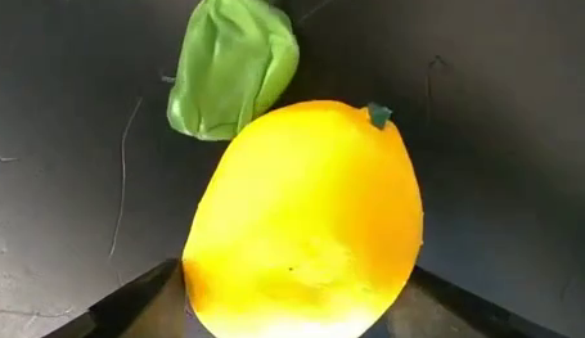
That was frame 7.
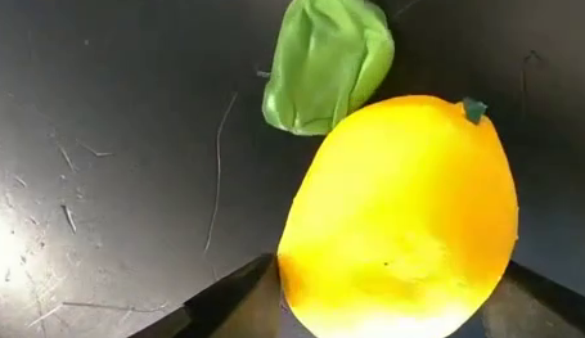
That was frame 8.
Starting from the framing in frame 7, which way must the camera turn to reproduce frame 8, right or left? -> left
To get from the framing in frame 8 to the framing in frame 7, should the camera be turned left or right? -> right
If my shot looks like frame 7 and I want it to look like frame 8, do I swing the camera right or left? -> left
